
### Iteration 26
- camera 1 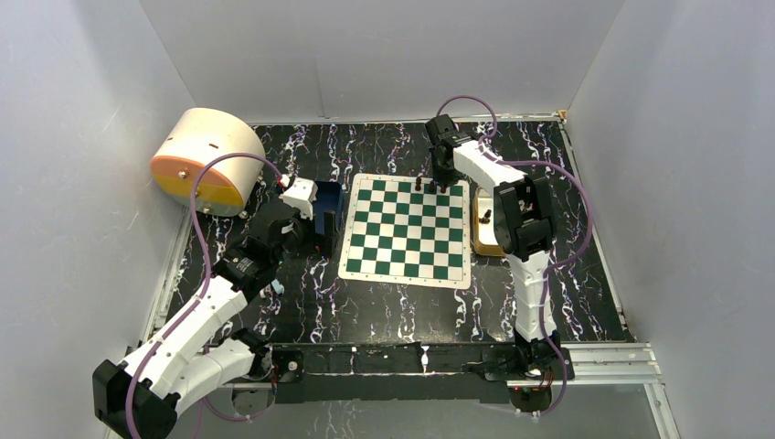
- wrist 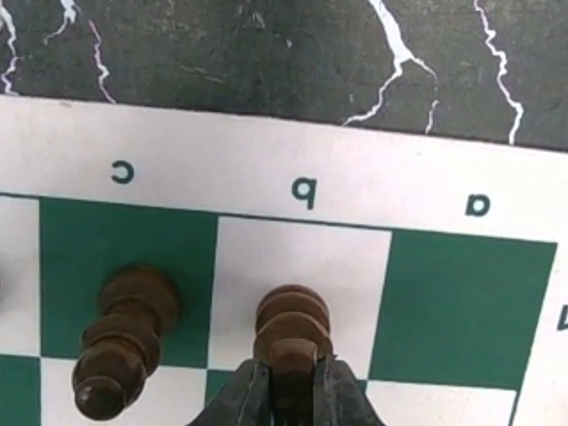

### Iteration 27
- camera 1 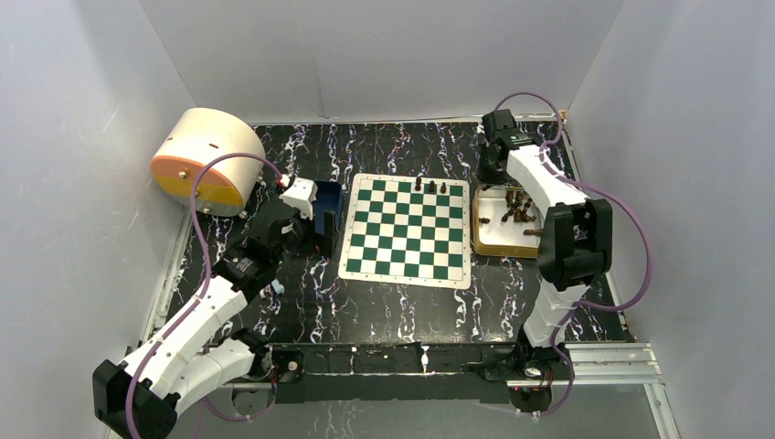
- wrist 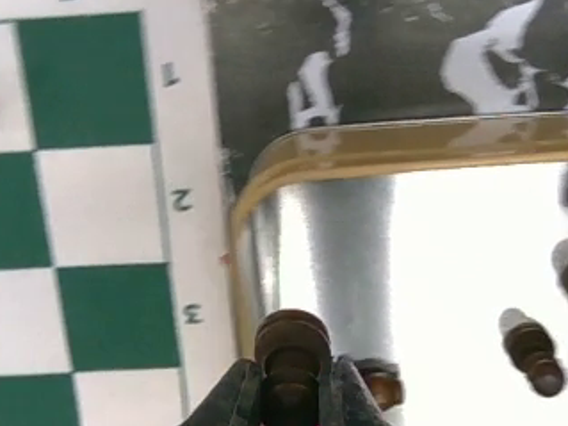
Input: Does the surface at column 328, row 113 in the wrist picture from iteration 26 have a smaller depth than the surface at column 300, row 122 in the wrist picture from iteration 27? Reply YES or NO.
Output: YES.
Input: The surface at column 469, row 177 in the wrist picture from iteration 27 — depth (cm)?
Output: 22.9 cm.
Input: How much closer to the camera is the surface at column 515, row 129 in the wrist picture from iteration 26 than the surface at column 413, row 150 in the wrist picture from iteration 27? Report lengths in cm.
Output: 2.6 cm.
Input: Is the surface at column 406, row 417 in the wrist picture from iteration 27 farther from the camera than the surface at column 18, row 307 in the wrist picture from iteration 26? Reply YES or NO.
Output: YES.
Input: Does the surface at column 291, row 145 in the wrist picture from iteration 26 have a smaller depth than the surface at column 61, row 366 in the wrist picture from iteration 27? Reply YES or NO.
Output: YES.
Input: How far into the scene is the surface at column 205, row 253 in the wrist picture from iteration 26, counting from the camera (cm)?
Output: 16.7 cm.
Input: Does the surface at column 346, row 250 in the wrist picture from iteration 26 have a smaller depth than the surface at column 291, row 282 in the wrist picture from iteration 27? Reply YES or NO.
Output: YES.
